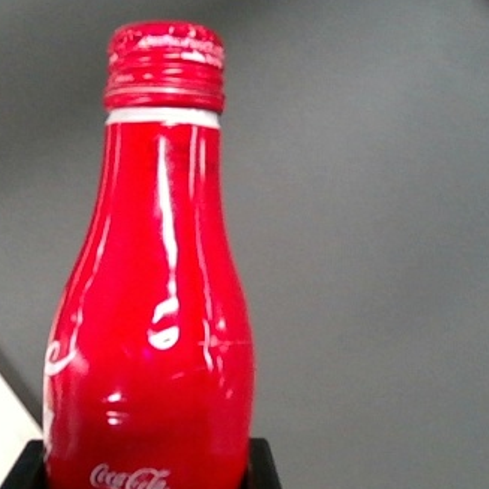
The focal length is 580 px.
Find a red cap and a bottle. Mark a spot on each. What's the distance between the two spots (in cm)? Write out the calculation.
Red cap: pixel (166, 63), depth ≈ 11.7 cm
Bottle: pixel (150, 365), depth ≈ 11.5 cm
Offset across the image ≈ 6.1 cm
Depth offset = 11.7 - 11.5 = 0.2 cm
Distance = √(offset across the image² + depth offset²) = √(6.1² + 0.2²) = 6.1 cm
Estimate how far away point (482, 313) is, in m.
0.445
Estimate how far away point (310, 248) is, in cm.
43.7
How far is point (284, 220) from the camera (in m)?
0.433
